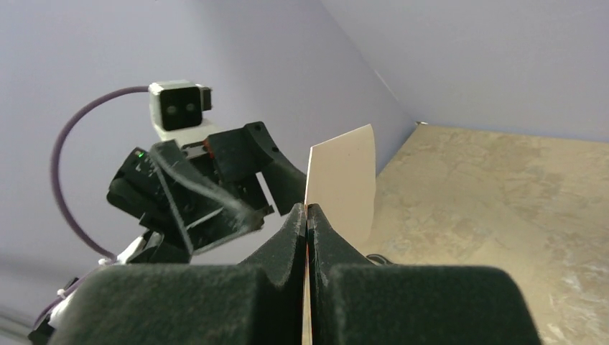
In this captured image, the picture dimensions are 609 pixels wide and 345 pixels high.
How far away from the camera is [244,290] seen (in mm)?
33

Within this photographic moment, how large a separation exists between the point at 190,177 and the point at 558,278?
19.94 inches

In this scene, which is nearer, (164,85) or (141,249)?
(164,85)

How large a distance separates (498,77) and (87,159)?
867mm

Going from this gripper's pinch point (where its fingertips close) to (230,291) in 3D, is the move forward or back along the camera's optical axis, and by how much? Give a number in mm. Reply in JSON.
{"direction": "back", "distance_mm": 116}

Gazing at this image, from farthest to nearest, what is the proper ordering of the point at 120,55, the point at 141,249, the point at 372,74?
the point at 372,74 > the point at 120,55 > the point at 141,249

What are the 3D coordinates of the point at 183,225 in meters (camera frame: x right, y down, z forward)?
(-0.104, 0.040, 0.256)

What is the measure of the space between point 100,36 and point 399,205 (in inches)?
30.13

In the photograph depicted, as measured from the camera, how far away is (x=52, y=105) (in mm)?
646

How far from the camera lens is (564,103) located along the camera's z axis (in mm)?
510

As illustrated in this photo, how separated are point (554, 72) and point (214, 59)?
66.8cm

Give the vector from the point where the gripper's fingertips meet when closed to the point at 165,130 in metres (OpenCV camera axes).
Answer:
(-0.137, -0.071, 0.150)

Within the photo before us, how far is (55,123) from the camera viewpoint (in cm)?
65.5

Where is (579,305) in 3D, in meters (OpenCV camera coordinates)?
(0.352, 0.168, 0.403)

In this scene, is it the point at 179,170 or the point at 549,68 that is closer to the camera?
the point at 179,170

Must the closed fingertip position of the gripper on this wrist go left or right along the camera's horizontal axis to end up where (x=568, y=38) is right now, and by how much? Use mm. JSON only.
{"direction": "right", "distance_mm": 358}

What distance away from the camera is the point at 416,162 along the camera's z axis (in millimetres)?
825

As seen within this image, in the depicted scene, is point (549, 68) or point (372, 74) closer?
point (549, 68)

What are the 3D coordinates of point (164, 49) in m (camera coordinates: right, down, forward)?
(-0.327, -0.284, 0.695)

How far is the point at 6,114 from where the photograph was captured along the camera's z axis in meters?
0.624

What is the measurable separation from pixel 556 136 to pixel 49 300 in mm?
1147

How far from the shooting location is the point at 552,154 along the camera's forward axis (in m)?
0.560

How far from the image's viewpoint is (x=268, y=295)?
0.131 ft

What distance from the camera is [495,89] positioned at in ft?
1.967

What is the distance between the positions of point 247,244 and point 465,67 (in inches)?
26.67

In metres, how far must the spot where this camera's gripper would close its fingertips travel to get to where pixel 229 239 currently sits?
0.110

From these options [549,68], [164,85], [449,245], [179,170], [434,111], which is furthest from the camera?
[434,111]
